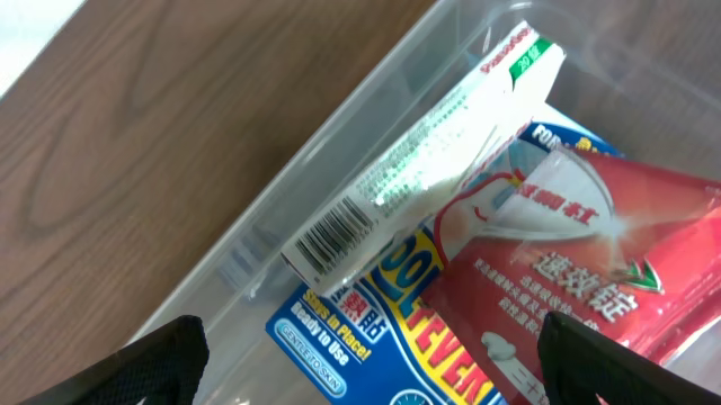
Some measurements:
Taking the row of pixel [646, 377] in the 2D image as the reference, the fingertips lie above it.
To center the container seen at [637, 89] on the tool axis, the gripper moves 15.2 cm right and 4.1 cm up.
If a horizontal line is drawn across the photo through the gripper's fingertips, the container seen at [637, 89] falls above it.
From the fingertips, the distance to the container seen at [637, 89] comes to 20.8 cm.
